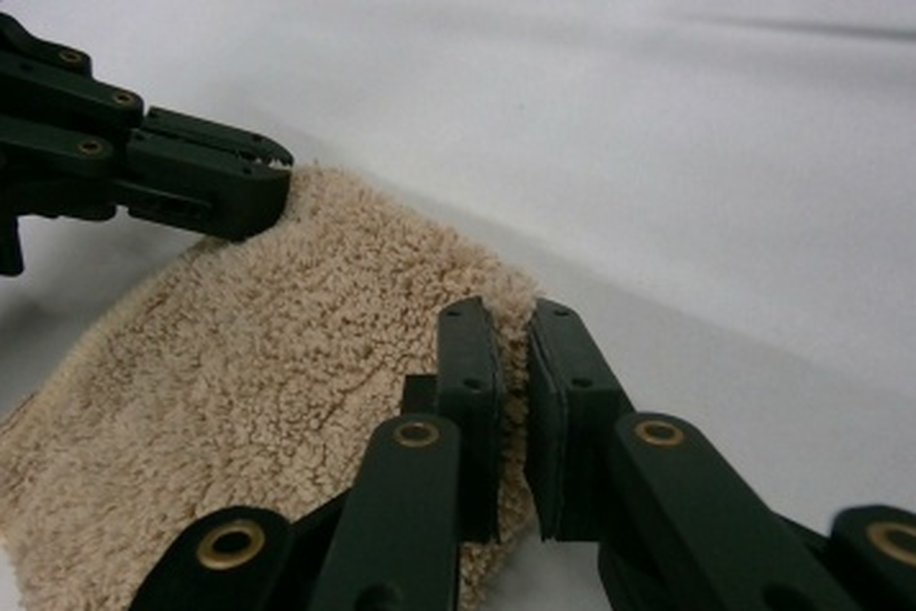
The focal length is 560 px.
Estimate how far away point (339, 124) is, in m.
0.189
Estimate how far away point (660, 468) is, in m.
0.061
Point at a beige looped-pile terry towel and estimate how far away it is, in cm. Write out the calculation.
Position in the image: (211, 404)
Edges: (21, 584), (477, 247)
Span in the image = sqrt((477 - 21)^2 + (584 - 247)^2) = 567 px
Actual span ≈ 11.8 cm
Depth = focal length * actual span / span in the image = 560 * 11.8 / 567 = 11.7 cm
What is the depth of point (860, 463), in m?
0.093
